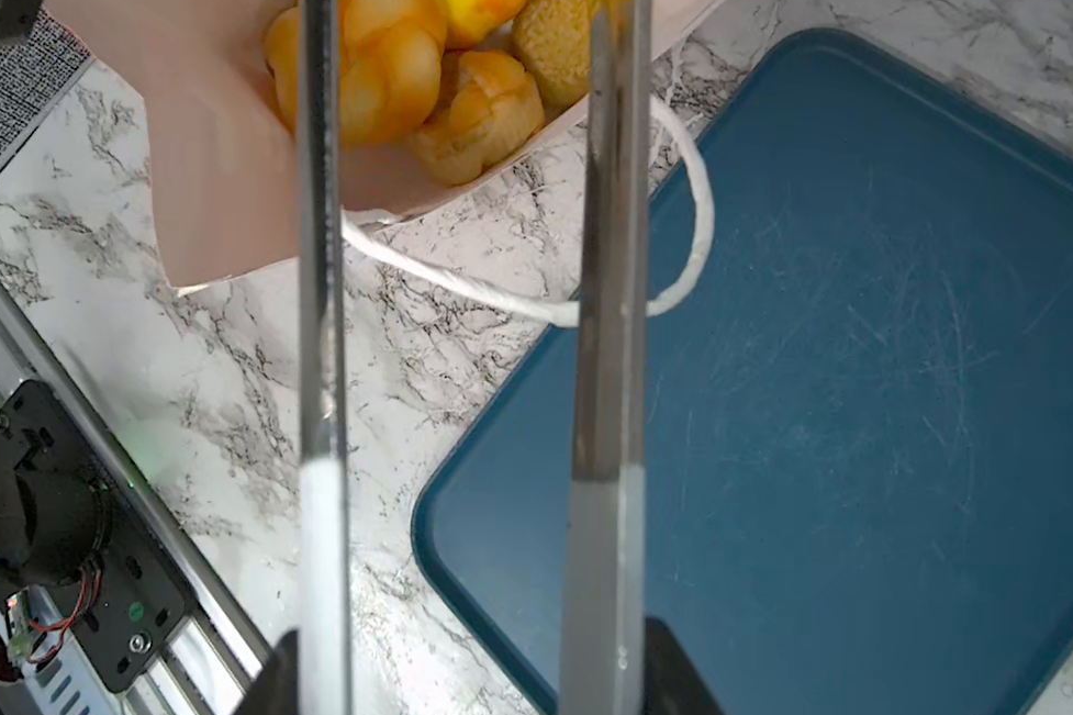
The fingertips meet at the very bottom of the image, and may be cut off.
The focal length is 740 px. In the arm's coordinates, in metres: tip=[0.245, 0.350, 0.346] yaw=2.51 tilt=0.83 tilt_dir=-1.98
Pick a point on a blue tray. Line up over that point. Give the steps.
Blue tray: at (960, 364)
Where the gripper would land: (616, 567)
Gap right in the image ≈ 0.180 m
Gap up in the image ≈ 0.093 m
Image right, in the arm's axes = (cos(yaw), sin(yaw)) = (cos(2.51), sin(2.51)) = (-0.807, 0.590)
Image up, in the arm's axes = (-sin(yaw), cos(yaw)) = (-0.590, -0.807)
Move = gap right × image right + gap up × image up = 0.180 × (-0.807, 0.590) + 0.093 × (-0.590, -0.807) = (-0.200, 0.031) m
New position = tip + move = (0.245, 0.350) + (-0.200, 0.031) = (0.045, 0.381) m
Distance to move = √((-0.200)² + 0.031²) = 0.202 m
Lined up to begin with (within 0.02 m)? 0.202 ≥ 0.02, so no
